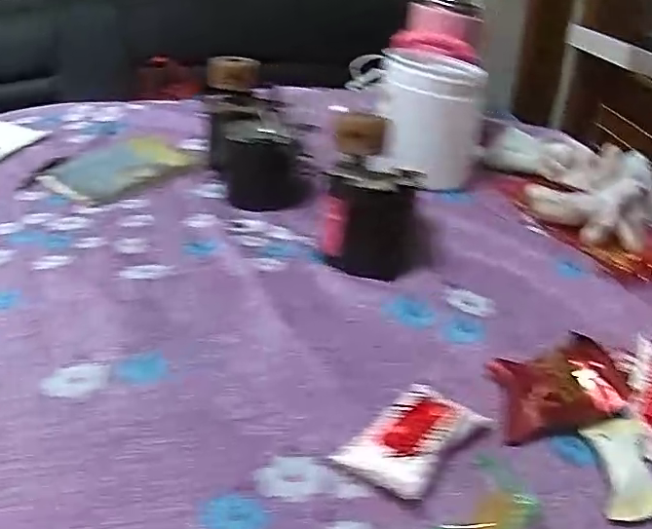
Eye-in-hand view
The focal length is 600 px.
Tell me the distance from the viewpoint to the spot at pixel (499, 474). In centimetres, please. 24.1
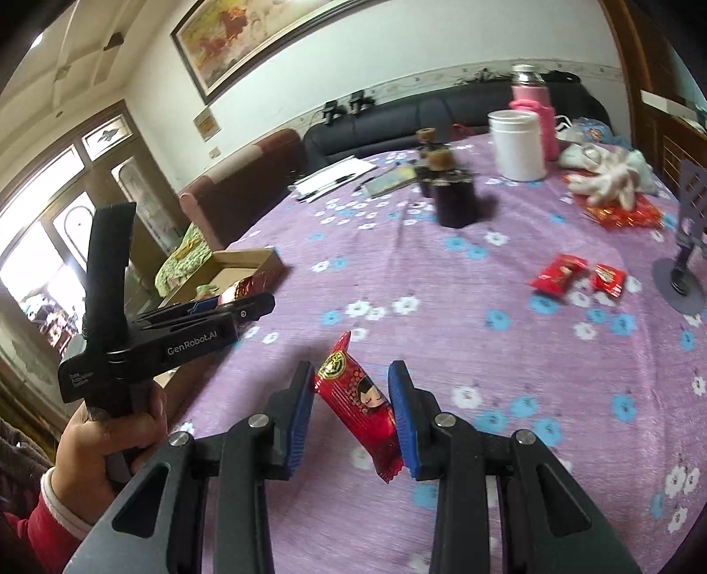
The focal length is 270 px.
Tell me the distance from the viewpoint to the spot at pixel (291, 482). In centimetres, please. 16.5
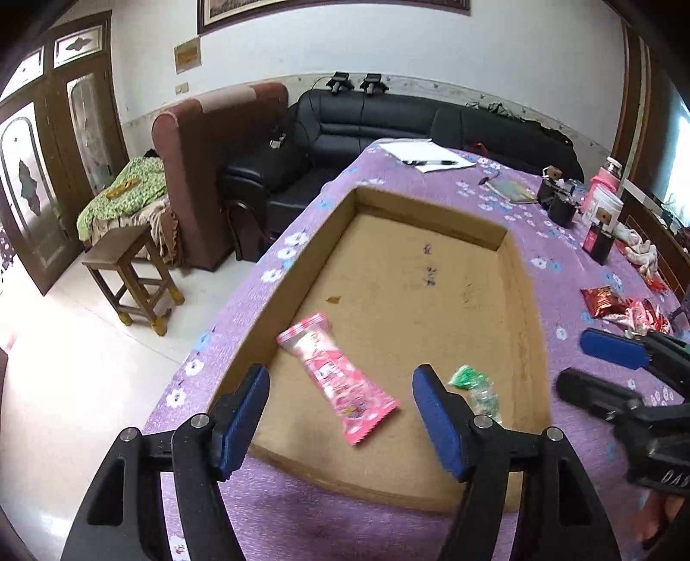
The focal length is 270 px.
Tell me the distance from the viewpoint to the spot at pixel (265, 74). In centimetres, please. 130.7
